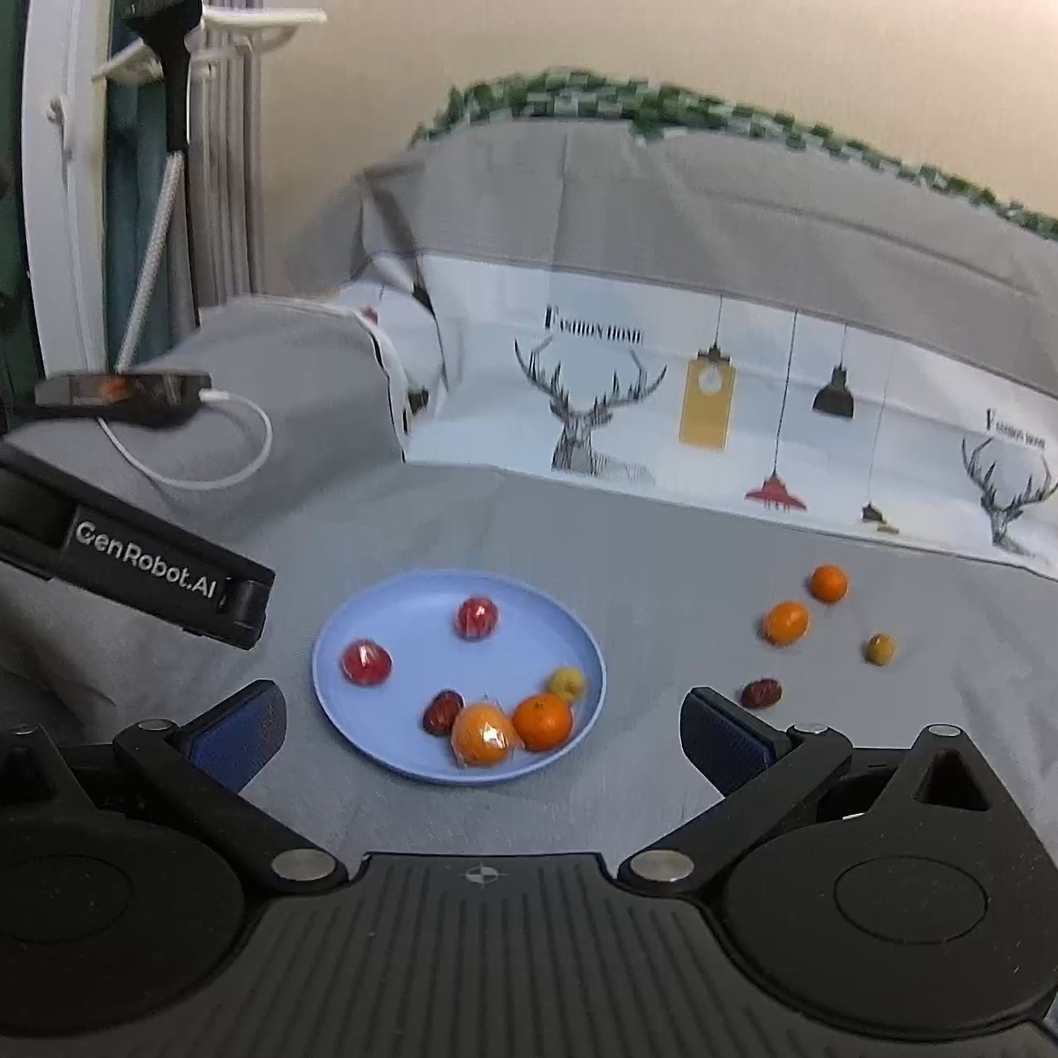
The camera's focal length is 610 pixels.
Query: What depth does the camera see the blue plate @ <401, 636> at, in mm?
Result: Approx. 450 mm.
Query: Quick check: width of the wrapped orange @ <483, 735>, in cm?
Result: Approx. 3.7 cm.
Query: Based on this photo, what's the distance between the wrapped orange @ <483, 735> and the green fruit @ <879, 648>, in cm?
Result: Approx. 35.6 cm.
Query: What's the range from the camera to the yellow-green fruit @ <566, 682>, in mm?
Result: Approx. 405 mm.
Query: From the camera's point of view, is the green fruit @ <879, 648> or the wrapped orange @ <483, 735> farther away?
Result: The green fruit.
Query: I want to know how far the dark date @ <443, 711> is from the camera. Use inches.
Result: Approx. 14.8 in.
